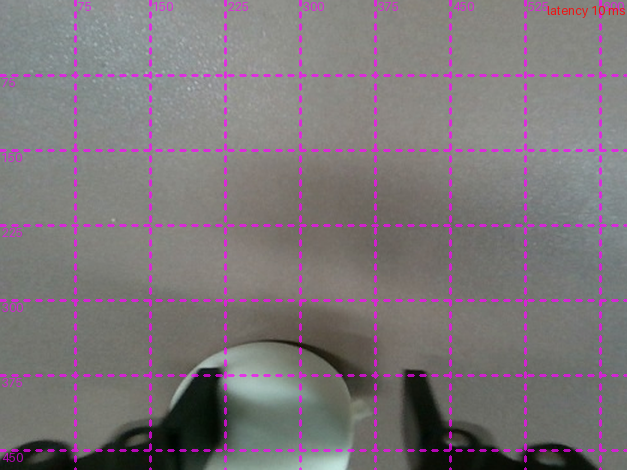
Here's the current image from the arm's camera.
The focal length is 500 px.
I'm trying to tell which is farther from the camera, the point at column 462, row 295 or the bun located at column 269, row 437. the point at column 462, row 295
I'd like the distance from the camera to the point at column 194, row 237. 16.2 centimetres
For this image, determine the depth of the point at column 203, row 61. 15.2 centimetres
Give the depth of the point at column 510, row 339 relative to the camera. 16.8 centimetres
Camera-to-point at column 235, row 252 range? 16.3 centimetres
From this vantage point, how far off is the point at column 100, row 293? 16.6 centimetres
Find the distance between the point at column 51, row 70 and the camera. 15.3 centimetres
